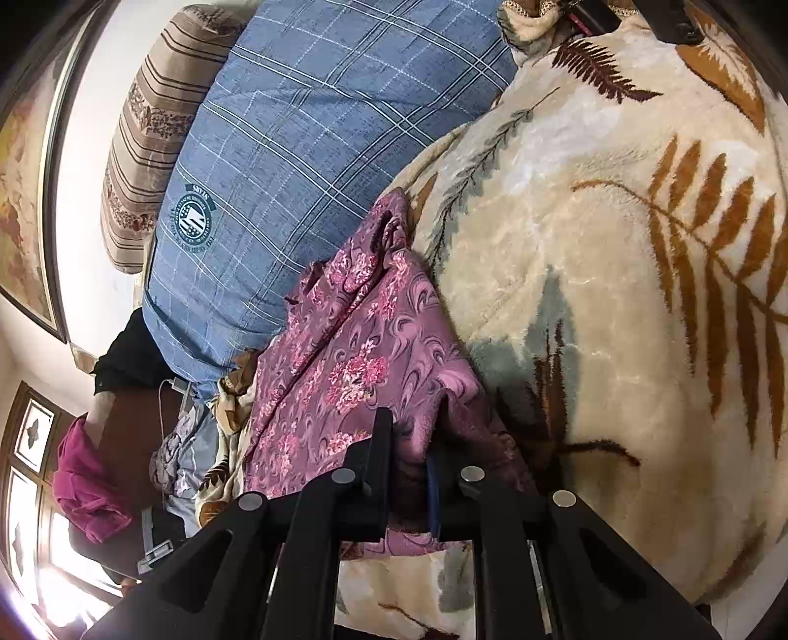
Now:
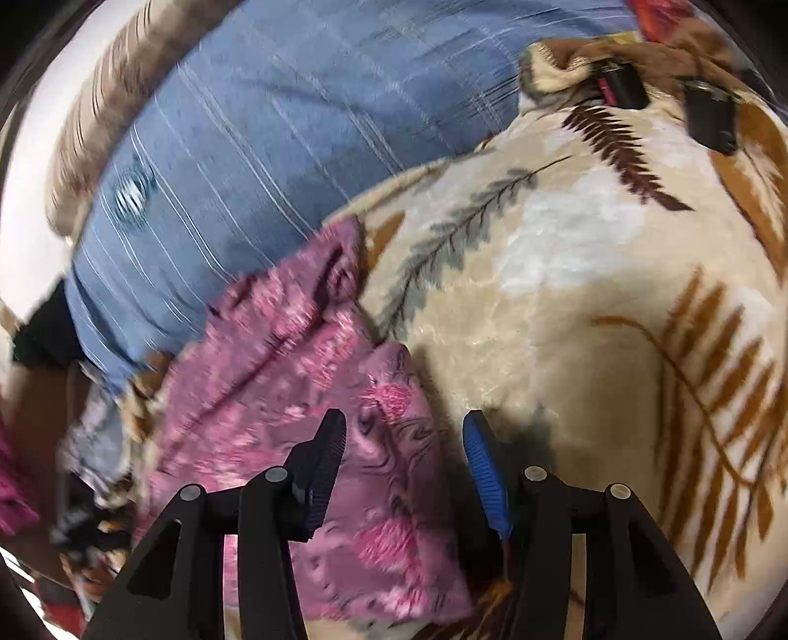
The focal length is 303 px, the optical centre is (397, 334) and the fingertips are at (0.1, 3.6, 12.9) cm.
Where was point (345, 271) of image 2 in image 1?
[396, 226]
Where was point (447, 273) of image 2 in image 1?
[472, 201]
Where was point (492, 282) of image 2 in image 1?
[503, 193]
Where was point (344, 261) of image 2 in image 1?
[394, 220]
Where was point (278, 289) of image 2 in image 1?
[343, 258]
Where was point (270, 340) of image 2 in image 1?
[342, 295]
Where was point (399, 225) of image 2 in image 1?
[434, 182]
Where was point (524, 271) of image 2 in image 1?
[522, 176]
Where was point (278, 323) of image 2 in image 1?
[346, 282]
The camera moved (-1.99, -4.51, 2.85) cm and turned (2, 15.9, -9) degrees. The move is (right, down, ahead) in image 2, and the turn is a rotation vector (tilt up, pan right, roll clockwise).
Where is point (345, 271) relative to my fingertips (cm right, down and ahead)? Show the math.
Match in image 1: (396, 226)
Lens distortion: too large to triangulate
Estimated depth: about 23.1 cm
Right of the camera: about -4.0 cm
Down from the camera: about -5.0 cm
Offset = (right, down, depth) - fingertips = (-4.0, -5.0, 23.1) - (0.1, 3.6, 12.9) = (-4.1, -8.6, 10.2) cm
Between the fingers? no
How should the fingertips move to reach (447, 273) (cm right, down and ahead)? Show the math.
Match in image 1: (472, 201)
Lens distortion: too large to triangulate
Estimated depth: about 17.9 cm
Right of the camera = (x - centre x) * depth / focal length = (447 - 397) * 17.9 / 303 = 3.0 cm
Down from the camera = (y - centre y) * depth / focal length = (273 - 334) * 17.9 / 303 = -3.6 cm
Offset = (right, down, depth) - fingertips = (3.0, -3.6, 17.9) - (0.1, 3.6, 12.9) = (2.9, -7.2, 5.0) cm
Between the fingers? no
